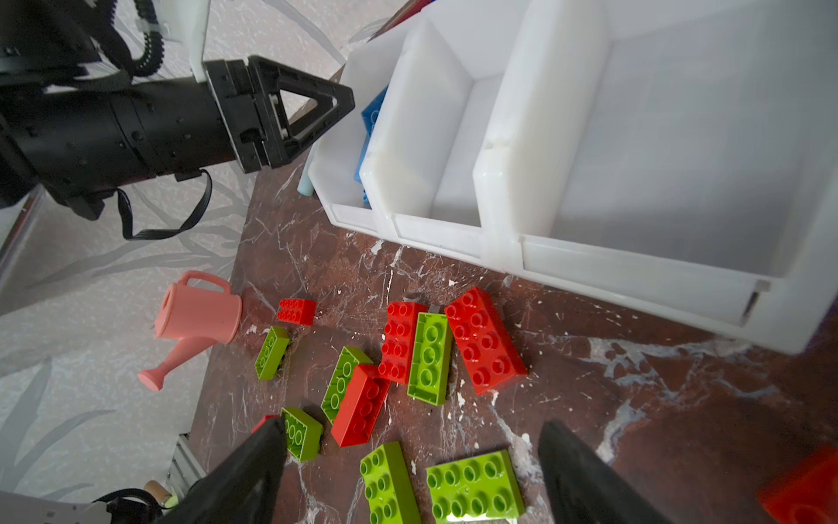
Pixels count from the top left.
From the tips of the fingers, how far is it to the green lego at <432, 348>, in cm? 14.5 centimetres.
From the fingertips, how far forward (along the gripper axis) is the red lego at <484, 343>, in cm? 9.2 centimetres.
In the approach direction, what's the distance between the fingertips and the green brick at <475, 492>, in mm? 46 millimetres.
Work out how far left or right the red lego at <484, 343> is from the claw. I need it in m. Right by 0.053 metres.
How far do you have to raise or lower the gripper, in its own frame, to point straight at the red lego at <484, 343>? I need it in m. Down by 0.046 metres.
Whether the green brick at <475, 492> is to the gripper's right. Yes.
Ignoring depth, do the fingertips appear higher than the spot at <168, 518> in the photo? Yes.
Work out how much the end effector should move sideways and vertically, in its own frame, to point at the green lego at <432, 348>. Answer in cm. Right by 2.2 centimetres, down by 7.6 centimetres.
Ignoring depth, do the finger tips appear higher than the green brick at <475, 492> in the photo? Yes.
